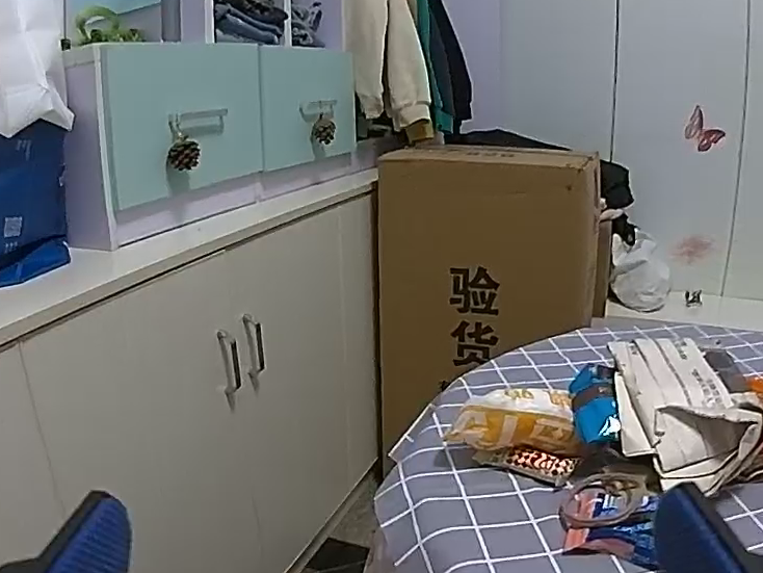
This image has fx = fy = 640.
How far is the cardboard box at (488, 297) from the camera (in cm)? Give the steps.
True size ≈ 47.4 cm
Edges: (378, 299), (596, 296)
Size in pixels = √((596 − 378)² + (299 − 296)²) = 218 px
Depth = focal length × true size ÷ size in pixels = 640 × 47.4 ÷ 218 = 139.2 cm
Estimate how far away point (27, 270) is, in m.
0.74
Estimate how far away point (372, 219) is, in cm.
140.0
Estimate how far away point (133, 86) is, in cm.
82.5
